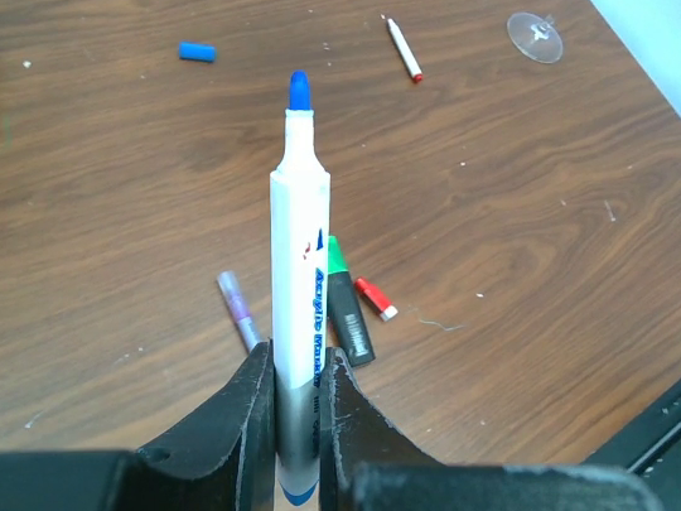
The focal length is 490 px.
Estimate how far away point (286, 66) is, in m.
0.474
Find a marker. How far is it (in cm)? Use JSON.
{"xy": [299, 182], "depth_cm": 9.7}
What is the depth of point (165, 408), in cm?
33.1
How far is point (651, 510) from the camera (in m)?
0.033
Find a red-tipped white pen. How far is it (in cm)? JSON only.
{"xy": [411, 63], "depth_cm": 51.4}
